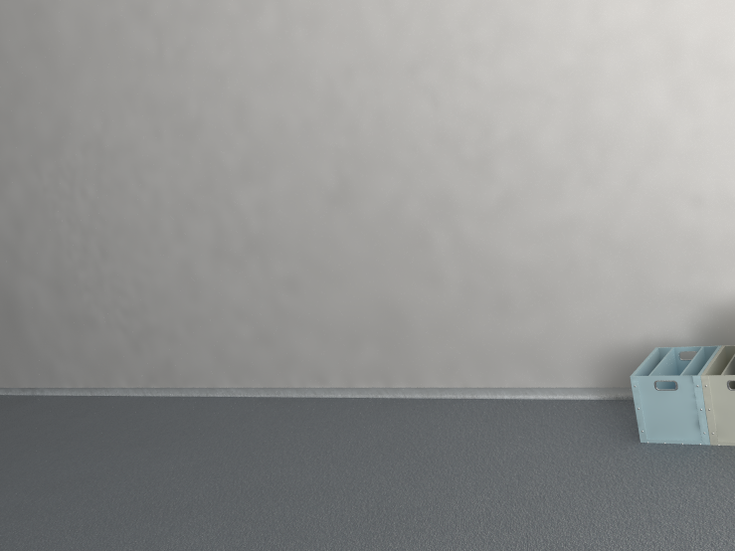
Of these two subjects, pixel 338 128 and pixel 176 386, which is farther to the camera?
pixel 176 386

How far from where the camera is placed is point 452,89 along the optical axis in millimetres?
2836

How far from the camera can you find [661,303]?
264 centimetres

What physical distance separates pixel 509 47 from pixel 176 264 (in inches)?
69.3

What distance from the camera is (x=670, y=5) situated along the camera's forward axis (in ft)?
7.92

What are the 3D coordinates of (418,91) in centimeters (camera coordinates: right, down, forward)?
(17, -60, 291)

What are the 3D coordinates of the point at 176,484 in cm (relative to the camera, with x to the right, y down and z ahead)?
(-62, 68, 285)

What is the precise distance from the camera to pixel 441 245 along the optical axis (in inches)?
118

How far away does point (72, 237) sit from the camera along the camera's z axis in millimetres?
4101

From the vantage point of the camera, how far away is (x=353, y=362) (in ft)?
11.0

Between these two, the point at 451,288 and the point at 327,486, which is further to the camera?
the point at 451,288

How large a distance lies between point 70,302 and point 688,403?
2991 millimetres

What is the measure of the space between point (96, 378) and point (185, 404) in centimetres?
74

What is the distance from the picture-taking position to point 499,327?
9.73 feet

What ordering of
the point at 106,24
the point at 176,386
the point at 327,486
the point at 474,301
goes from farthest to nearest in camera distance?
the point at 176,386 > the point at 106,24 > the point at 474,301 > the point at 327,486

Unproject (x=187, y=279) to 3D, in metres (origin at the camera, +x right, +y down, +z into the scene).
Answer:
(-0.77, 0.02, 3.75)

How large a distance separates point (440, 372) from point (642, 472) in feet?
3.37

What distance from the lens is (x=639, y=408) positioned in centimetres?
239

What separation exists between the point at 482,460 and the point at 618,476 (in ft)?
1.37

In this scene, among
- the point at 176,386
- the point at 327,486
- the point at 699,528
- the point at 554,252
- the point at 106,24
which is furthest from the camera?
the point at 176,386

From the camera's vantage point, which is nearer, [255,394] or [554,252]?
[554,252]

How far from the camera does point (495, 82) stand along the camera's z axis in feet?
9.02

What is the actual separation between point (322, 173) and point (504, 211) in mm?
722
